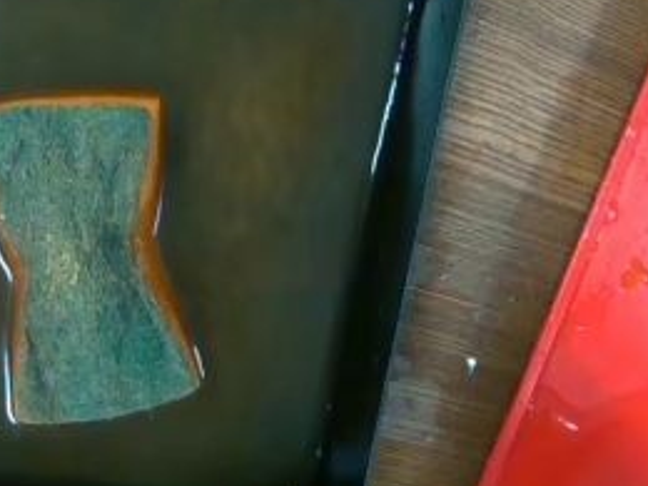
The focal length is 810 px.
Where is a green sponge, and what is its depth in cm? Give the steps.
Location: (66, 150)
Endpoints: (58, 98), (106, 416)
Size in pixels = √((106 - 58)² + (416 - 98)²) = 322 px
True size ≈ 9.1 cm
Depth = focal length · true size / size in pixels = 810 · 9.1 / 322 = 22.9 cm
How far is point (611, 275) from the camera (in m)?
0.30
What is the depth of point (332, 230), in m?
0.27
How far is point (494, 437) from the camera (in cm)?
29.6
